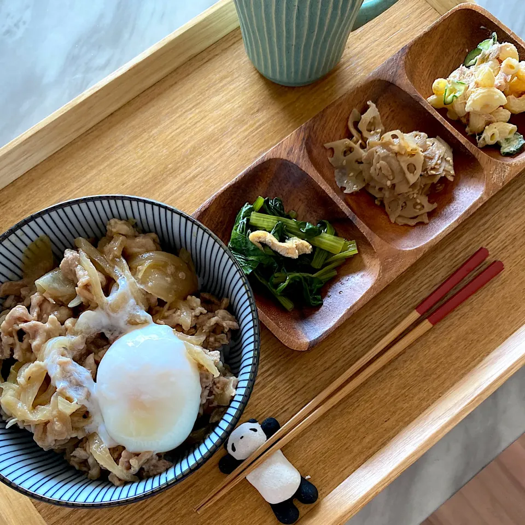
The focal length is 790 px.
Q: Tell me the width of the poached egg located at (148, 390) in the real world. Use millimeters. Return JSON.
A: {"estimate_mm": 49}
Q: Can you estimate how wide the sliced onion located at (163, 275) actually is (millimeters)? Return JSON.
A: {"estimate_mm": 23}
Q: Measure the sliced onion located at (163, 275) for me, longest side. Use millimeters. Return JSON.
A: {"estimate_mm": 37}
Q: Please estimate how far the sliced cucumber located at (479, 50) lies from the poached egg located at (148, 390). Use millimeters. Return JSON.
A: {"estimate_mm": 284}
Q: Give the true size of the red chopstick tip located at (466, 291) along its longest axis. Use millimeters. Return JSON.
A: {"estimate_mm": 53}
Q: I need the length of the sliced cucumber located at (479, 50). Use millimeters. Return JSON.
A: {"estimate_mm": 27}
